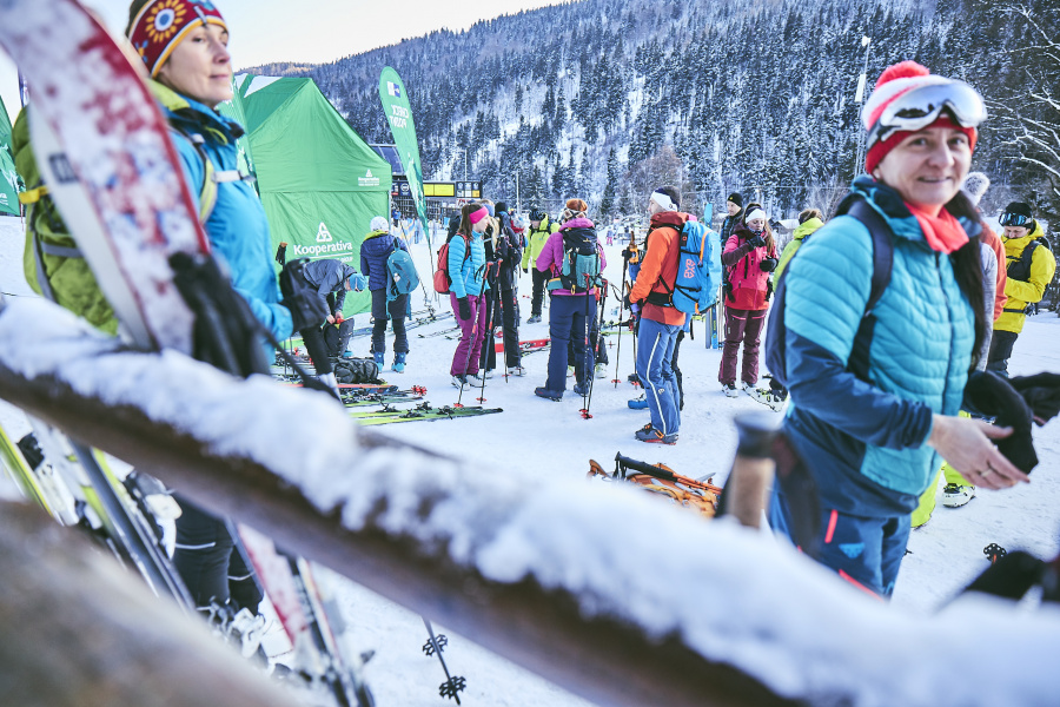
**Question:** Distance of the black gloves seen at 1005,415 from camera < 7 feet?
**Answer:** Yes.

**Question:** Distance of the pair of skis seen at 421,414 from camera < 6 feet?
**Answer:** No.

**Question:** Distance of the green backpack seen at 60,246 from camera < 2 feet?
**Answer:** No.

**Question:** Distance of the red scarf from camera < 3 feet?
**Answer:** No.

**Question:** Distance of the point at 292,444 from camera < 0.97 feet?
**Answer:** No.

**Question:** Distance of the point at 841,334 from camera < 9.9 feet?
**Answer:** Yes.

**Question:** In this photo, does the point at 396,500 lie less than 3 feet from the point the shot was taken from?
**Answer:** Yes.

